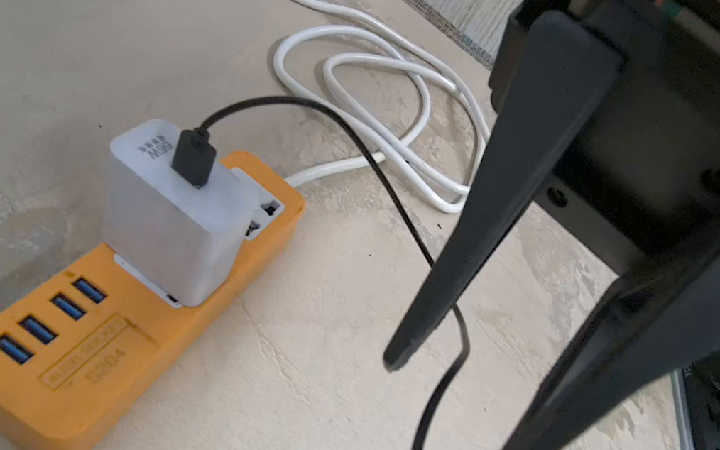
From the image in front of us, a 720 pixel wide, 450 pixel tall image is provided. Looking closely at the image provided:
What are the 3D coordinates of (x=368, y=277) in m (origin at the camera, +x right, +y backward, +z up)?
(0.007, -0.299, -0.032)

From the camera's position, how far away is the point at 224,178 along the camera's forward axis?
0.197m

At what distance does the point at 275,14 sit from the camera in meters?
0.424

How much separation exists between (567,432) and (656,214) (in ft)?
0.184

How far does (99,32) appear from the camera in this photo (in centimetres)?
32.4

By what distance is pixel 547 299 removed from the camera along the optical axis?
367mm

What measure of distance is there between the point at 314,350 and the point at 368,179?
14.0cm

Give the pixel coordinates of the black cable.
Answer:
(429, 408)

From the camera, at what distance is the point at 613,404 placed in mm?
94

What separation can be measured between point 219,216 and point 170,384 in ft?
0.262

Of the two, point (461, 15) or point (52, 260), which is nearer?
point (52, 260)

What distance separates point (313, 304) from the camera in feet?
0.889

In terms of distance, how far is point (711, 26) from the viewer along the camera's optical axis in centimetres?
9.6

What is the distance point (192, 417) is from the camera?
211mm

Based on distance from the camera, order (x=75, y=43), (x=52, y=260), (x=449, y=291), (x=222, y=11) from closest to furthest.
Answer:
(x=449, y=291) < (x=52, y=260) < (x=75, y=43) < (x=222, y=11)

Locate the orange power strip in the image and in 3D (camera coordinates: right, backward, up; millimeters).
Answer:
(82,372), at (-97, -179, -50)

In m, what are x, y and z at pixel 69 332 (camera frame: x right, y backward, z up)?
(-0.104, -0.185, -0.038)

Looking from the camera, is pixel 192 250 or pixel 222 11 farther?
pixel 222 11

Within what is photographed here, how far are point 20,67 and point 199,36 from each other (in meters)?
0.113
